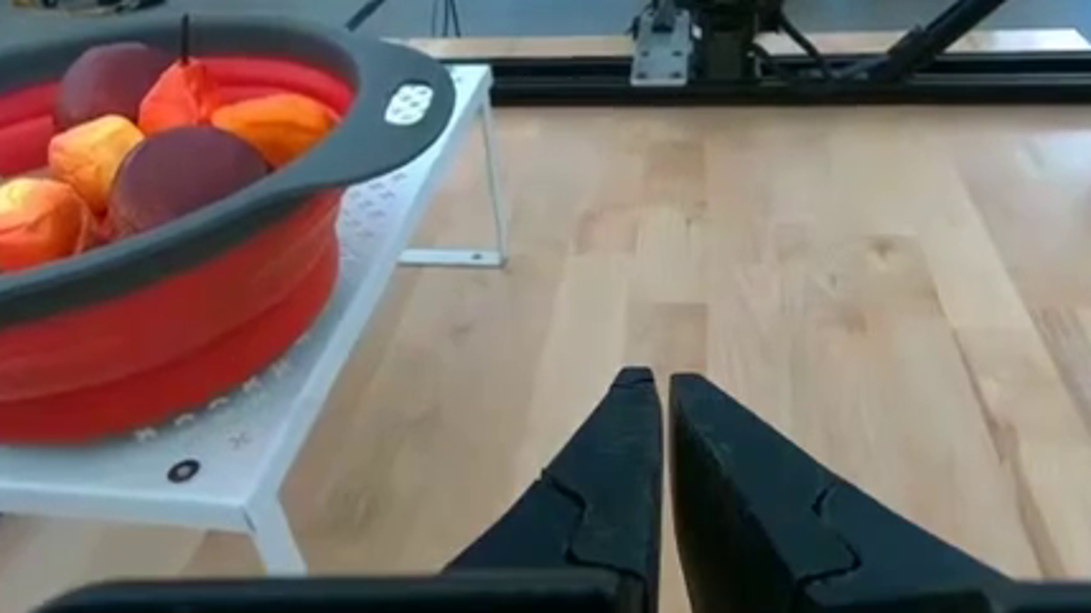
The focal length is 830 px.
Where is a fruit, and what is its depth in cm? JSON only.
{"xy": [192, 164], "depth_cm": 21.7}
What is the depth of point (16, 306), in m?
0.18
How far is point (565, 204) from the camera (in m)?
0.61
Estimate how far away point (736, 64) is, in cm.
72.0
